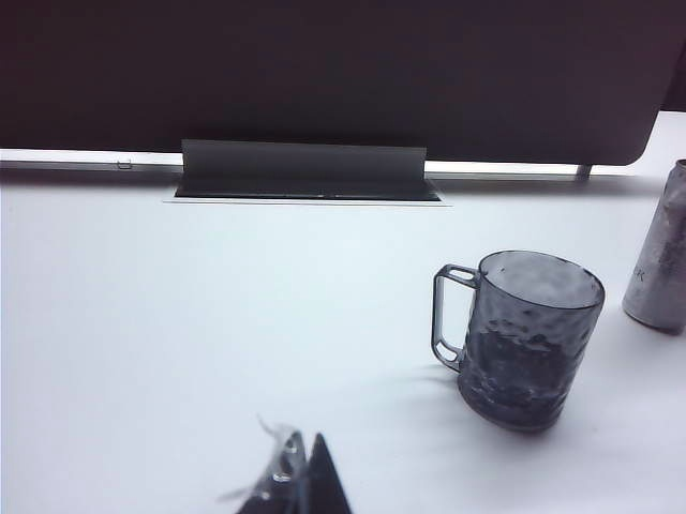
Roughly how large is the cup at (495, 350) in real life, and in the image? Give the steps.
Physical span ~ 11.6 cm
Endpoints: (473, 407), (534, 252)
Span in pixels = sqrt((534 - 473)**2 + (407 - 252)**2) = 167 px
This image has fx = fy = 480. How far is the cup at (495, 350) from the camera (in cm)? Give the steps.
Distance from the camera = focal length * physical span / span in pixels = 480 * 11.6 / 167 = 33.3 cm
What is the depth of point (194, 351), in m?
0.371
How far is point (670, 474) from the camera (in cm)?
30.0
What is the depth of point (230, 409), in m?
0.322
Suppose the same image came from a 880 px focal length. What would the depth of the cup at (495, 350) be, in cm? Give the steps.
Distance from the camera = focal length * physical span / span in pixels = 880 * 11.6 / 167 = 61.1 cm
